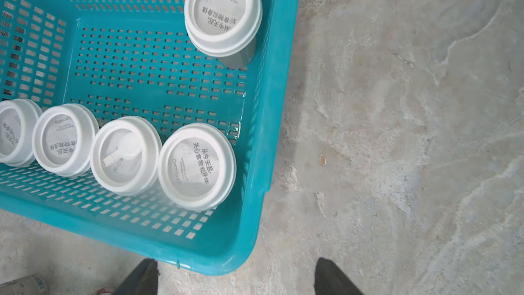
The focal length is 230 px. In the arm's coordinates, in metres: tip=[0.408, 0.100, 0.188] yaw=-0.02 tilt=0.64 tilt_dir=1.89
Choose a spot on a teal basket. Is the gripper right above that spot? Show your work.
Teal basket: pixel (69, 27)
Where the gripper would land: (261, 227)
Gap right in the picture ≈ -0.294 m
Gap up in the picture ≈ 0.227 m
Picture right, in the arm's axes = (cos(yaw), sin(yaw)) = (cos(-0.02), sin(-0.02)) = (1.000, -0.020)
Picture up, in the arm's axes = (-sin(yaw), cos(yaw)) = (0.020, 1.000)
Move = gap right × picture right + gap up × picture up = -0.294 × (1.000, -0.020) + 0.227 × (0.020, 1.000) = (-0.289, 0.233) m
Goal = tip + move = (0.408, 0.100) + (-0.289, 0.233) = (0.119, 0.333) m
Length of the move = √((-0.289)² + 0.233²) = 0.371 m
Lined up (within 0.02 m)? 0.371 ≥ 0.02, so no
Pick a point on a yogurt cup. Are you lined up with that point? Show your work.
Yogurt cup: pixel (222, 2)
Where the gripper would land: (261, 227)
Gap right in the picture ≈ -0.038 m
Gap up in the picture ≈ 0.179 m
Picture right, in the arm's axes = (cos(yaw), sin(yaw)) = (cos(-0.02), sin(-0.02)) = (1.000, -0.020)
Picture up, in the arm's axes = (-sin(yaw), cos(yaw)) = (0.020, 1.000)
Move = gap right × picture right + gap up × picture up = -0.038 × (1.000, -0.020) + 0.179 × (0.020, 1.000) = (-0.034, 0.180) m
Goal = tip + move = (0.408, 0.100) + (-0.034, 0.180) = (0.374, 0.280) m
Length of the move = √((-0.034)² + 0.180²) = 0.183 m
Lined up (within 0.02 m)? 0.183 ≥ 0.02, so no
